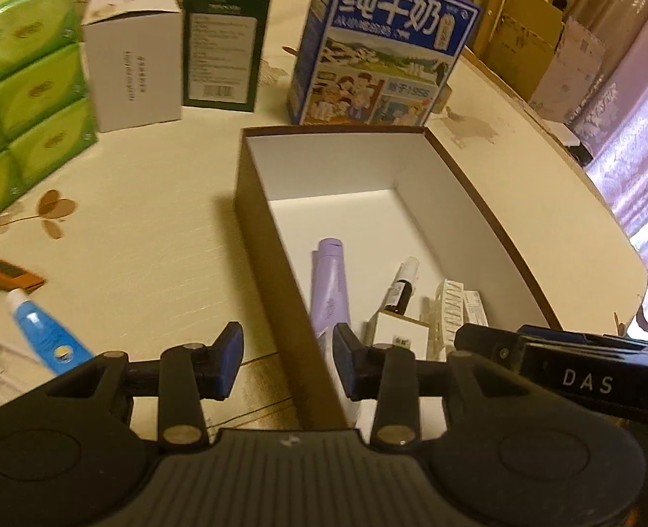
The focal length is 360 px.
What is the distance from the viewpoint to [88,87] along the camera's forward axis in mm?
373

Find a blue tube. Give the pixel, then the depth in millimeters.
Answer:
(43,326), 272 millimeters

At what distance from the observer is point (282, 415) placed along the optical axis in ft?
1.034

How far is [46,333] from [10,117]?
0.252m

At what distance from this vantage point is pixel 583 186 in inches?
30.95

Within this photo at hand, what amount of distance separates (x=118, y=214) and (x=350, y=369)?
380mm

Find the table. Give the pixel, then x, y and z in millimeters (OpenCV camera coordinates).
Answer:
(143, 234), at (-203, -31, 377)

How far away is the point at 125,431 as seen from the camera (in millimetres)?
57

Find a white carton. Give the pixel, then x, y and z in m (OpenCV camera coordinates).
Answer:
[133, 68], at (-0.250, -0.260, 0.386)

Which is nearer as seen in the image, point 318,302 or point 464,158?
point 318,302

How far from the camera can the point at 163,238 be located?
1.253ft

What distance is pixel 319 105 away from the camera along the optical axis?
50.9 cm

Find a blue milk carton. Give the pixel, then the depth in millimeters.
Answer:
(378, 49), 443 millimeters

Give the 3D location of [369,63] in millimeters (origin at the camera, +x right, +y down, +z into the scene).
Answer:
(70, -281, 461)

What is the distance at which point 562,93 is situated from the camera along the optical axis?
1007 millimetres

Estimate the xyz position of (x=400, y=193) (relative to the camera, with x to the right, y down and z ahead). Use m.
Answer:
(0.113, -0.100, 0.518)

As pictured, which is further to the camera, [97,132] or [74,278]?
[97,132]

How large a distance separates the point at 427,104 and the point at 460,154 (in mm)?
149

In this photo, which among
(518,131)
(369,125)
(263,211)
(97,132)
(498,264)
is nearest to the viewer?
(263,211)

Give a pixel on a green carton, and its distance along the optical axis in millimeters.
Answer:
[225, 57], 460 millimeters

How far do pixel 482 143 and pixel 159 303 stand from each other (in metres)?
0.697

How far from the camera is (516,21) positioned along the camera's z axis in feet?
2.960
